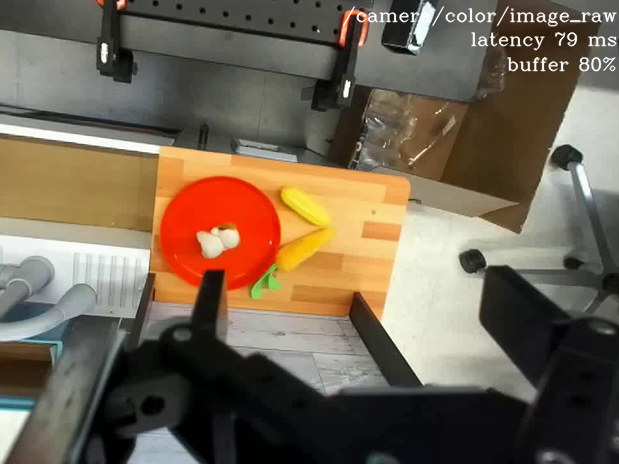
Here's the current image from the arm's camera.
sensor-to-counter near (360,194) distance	75.3 cm
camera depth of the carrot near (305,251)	74.6 cm
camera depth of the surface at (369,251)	78.0 cm
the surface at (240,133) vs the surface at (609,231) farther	the surface at (609,231)
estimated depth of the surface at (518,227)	101.5 cm
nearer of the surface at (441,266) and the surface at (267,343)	the surface at (267,343)
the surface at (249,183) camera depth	71.0 cm
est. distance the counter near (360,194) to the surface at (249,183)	17.7 cm
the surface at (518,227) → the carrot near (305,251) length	51.5 cm
